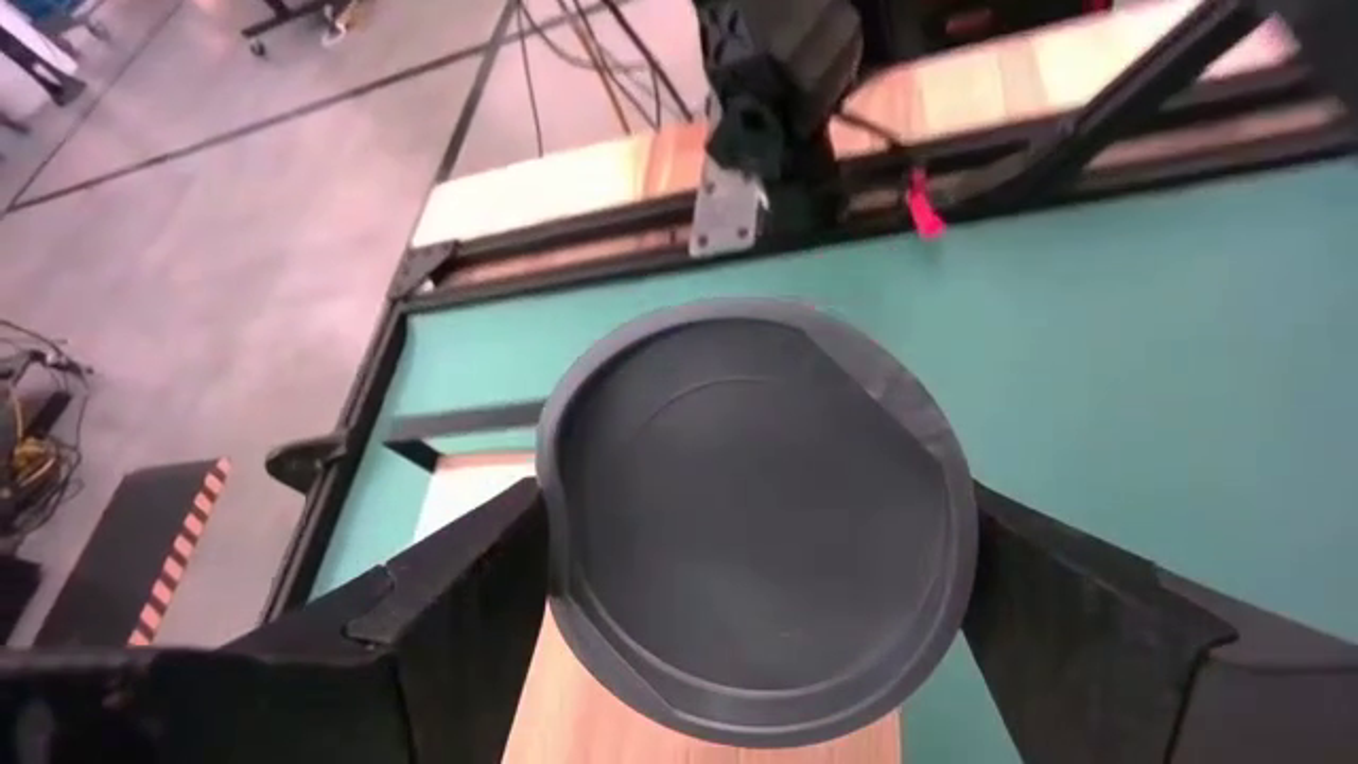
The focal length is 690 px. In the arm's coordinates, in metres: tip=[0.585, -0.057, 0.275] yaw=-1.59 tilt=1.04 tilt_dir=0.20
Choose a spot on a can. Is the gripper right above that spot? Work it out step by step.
Can: at (754, 521)
Going straight down, the gripper lands at: (748, 508)
Error right in the picture ~ 0.002 m
Error up in the picture ~ -0.005 m
Picture right, in the arm's axes = (cos(yaw), sin(yaw)) = (cos(-1.59), sin(-1.59)) = (-0.019, -1.000)
Picture up, in the arm's axes = (-sin(yaw), cos(yaw)) = (1.000, -0.019)
Move = error right * picture right + error up * picture up = 0.002 * (-0.019, -1.000) + (-0.005) * (1.000, -0.019) = (-0.005, -0.002) m
New position = tip + move = (0.585, -0.057) + (-0.005, -0.002) = (0.580, -0.059) m
Distance to move = sqrt((-0.005)**2 + (-0.002)**2) = 0.005 m
Lined up (within 0.02 m)? 0.005 < 0.02, so yes
